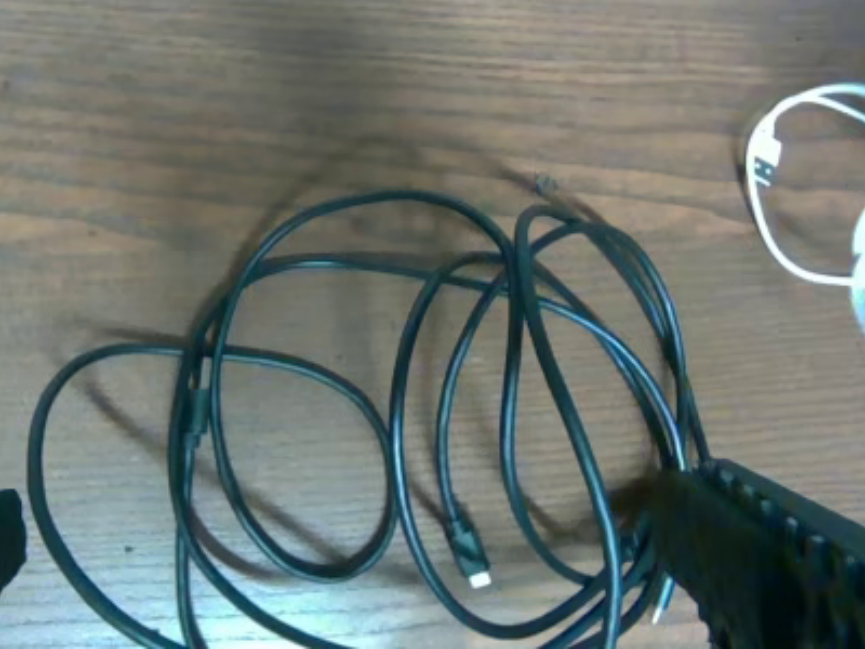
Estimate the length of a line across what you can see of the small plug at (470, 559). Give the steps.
Physical span ≈ 2.8 cm
Edges: (457, 520), (480, 587)
Apparent span = √((480 - 457)² + (587 - 520)²) = 71 px
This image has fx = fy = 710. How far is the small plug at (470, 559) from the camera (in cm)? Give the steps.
Distance = focal length · physical span / apparent span = 710 · 2.8 / 71 = 28.0 cm
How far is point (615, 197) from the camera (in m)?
0.330
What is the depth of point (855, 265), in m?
0.341
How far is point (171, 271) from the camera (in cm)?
28.9
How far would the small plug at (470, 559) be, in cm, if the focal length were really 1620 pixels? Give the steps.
Distance = focal length · physical span / apparent span = 1620 · 2.8 / 71 = 63.9 cm
